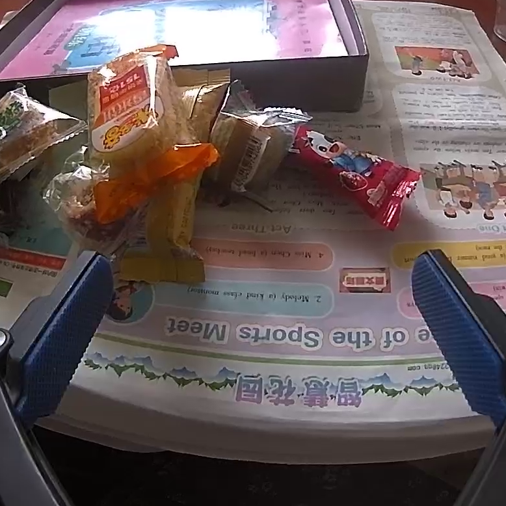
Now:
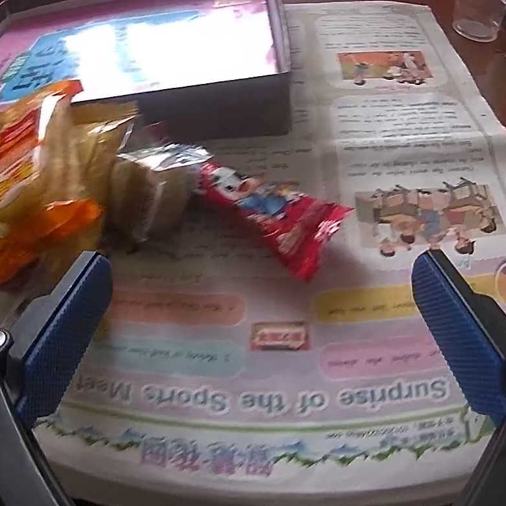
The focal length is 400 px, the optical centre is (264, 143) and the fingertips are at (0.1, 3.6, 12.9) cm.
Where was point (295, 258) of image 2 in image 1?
[380, 211]
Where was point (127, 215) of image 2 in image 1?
[227, 168]
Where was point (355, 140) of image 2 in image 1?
[417, 120]
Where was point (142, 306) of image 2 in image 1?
[234, 254]
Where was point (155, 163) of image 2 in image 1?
[259, 121]
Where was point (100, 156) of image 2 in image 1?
[199, 114]
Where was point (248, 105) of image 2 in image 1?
[325, 82]
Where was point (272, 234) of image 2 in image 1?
[361, 188]
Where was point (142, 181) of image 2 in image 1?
[247, 137]
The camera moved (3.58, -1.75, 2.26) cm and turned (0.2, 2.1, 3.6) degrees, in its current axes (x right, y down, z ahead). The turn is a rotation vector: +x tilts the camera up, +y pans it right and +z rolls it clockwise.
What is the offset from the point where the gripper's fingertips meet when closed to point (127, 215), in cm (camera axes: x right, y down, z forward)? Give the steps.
In image 1: (227, 168)
Lens distortion: too large to triangulate
Depth by eye ≈ 16.4 cm
Right of the camera ≈ -5.9 cm
Down from the camera ≈ 3.1 cm
From the fingertips = (right, down, depth) - fingertips = (-5.9, 3.1, 16.4) - (0.1, 3.6, 12.9) = (-6.0, -0.5, 3.5) cm
Between the fingers? no
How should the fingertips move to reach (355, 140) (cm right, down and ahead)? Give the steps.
In image 1: (417, 120)
Lens distortion: too large to triangulate
Depth by eye ≈ 22.0 cm
Right of the camera = (x - centre x) · depth / focal length = (355 - 264) · 22.0 / 400 = 5.0 cm
Down from the camera = (y - centre y) · depth / focal length = (140 - 143) · 22.0 / 400 = -0.2 cm
From the fingertips = (right, down, depth) - fingertips = (5.0, -0.2, 22.0) - (0.1, 3.6, 12.9) = (4.9, -3.8, 9.1) cm
Between the fingers? no
